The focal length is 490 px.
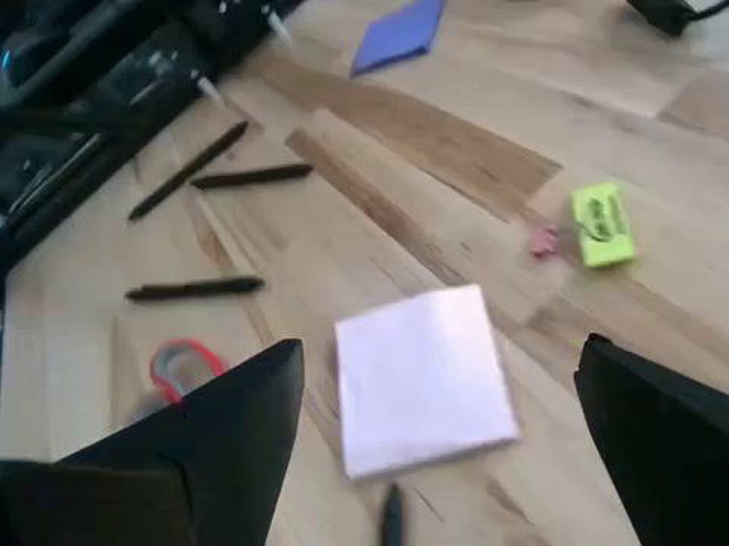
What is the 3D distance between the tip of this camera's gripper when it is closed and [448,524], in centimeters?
11.1

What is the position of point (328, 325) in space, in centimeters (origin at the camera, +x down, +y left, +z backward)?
(2.9, 1.9, -27.6)

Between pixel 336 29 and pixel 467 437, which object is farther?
pixel 336 29

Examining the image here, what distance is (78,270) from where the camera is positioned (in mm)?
487

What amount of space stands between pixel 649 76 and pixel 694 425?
25.0 cm

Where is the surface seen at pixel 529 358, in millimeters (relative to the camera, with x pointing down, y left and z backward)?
(36, -70, -205)

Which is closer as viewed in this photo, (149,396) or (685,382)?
(685,382)

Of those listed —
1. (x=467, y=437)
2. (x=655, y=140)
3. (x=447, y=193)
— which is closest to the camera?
(x=467, y=437)

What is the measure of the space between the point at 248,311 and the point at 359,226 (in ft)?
0.29

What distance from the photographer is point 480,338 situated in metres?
0.21

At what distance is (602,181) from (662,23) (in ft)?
0.34

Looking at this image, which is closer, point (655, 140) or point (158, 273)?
point (655, 140)

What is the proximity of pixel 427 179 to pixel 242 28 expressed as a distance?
0.39 meters

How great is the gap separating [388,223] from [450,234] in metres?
0.04

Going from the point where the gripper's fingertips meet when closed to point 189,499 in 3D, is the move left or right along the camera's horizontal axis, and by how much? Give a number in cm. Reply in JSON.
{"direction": "left", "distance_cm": 3.9}

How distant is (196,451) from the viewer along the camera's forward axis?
6.2cm

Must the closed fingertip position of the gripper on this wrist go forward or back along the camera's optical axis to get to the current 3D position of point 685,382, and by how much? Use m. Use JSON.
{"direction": "back", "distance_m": 0.031}

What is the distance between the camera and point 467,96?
32.4 centimetres

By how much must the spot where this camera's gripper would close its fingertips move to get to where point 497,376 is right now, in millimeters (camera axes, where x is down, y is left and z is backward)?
(25, -38, -94)

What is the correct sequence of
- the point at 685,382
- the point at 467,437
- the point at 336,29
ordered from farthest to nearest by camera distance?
1. the point at 336,29
2. the point at 467,437
3. the point at 685,382

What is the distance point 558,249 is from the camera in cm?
22.5

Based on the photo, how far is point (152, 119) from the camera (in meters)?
0.57

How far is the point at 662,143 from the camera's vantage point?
0.744ft

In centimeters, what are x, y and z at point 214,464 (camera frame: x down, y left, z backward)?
(2.5, 2.0, -6.6)

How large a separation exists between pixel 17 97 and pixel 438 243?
825 mm

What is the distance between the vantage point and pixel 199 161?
470 millimetres

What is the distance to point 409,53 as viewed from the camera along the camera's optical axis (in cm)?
38.8
